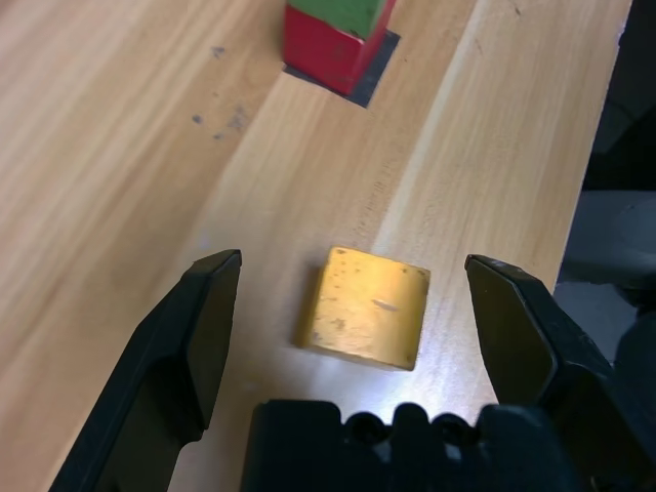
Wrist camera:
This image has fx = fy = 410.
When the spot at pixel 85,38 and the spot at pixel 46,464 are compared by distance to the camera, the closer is the spot at pixel 46,464.
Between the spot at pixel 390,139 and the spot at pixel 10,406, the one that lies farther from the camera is the spot at pixel 390,139.
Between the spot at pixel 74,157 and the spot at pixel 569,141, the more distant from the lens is the spot at pixel 569,141.
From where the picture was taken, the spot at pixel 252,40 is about 8.5 inches away.
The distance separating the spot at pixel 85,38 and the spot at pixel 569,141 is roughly 10.3 inches.
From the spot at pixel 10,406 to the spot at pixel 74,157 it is 4.3 inches.
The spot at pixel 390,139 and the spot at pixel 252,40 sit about 3.6 inches from each other.
